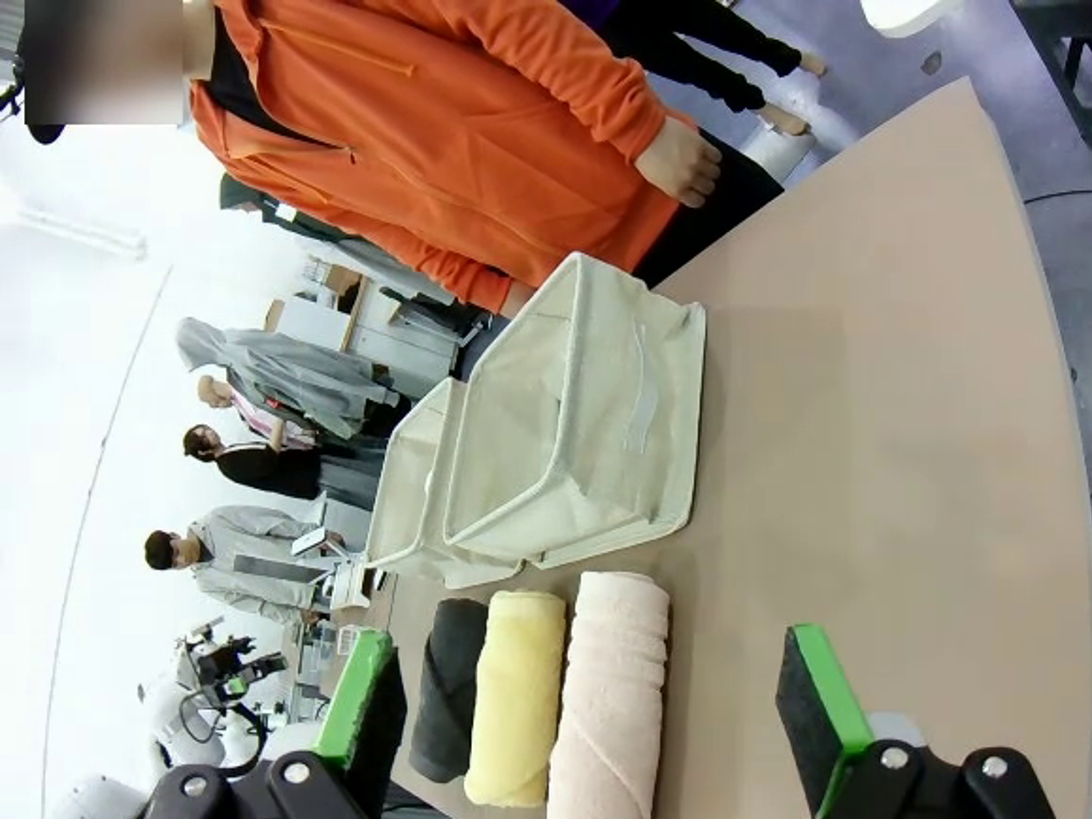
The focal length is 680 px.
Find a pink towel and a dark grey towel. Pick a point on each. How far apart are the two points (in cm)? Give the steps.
Pink towel: pixel (610, 735), depth ≈ 46.7 cm
Dark grey towel: pixel (459, 631), depth ≈ 78.6 cm
Difference across the image ≈ 17.7 cm
Depth difference = 78.6 - 46.7 = 31.9 cm
Distance = sqrt(difference across the image^2 + depth difference^2) = sqrt(17.7^2 + 31.9^2) = 36.5 cm
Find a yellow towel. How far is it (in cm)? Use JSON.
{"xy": [525, 623], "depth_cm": 63.9}
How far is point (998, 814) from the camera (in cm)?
7.8
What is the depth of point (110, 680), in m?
3.791
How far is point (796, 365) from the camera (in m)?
0.488
